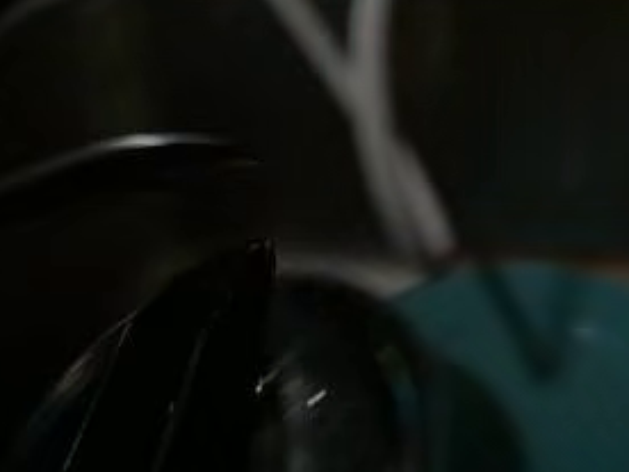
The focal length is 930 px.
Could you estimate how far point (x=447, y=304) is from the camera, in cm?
52.7
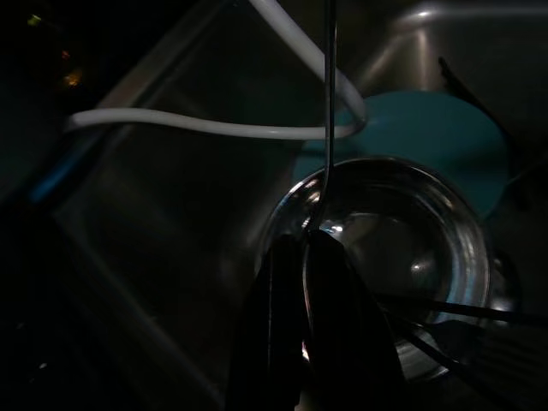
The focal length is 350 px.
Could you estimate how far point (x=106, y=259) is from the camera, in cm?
22.0
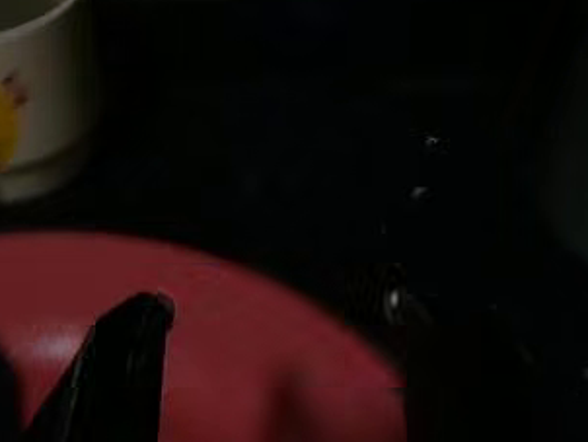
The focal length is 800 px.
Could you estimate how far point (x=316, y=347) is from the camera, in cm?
19.8
